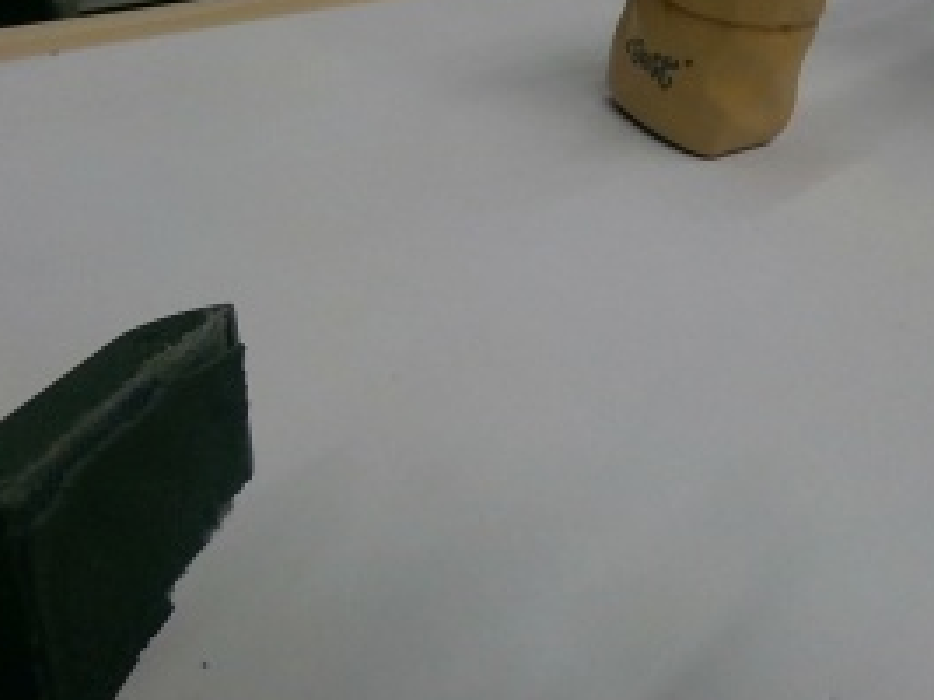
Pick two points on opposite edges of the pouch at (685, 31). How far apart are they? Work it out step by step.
Real span ~ 7.8 cm
Endpoints: (619, 12), (797, 64)
Span in pixels = sqrt((797 - 619)**2 + (64 - 12)**2) = 185 px
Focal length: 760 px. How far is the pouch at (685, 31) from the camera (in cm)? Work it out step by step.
Distance from the camera = focal length * real span / span in pixels = 760 * 7.8 / 185 = 32.0 cm
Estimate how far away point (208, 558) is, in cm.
16.0
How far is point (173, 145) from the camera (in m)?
0.289
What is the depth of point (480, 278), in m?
0.246
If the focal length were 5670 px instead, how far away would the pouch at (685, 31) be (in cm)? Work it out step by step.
Distance from the camera = focal length * real span / span in pixels = 5670 * 7.8 / 185 = 239.1 cm
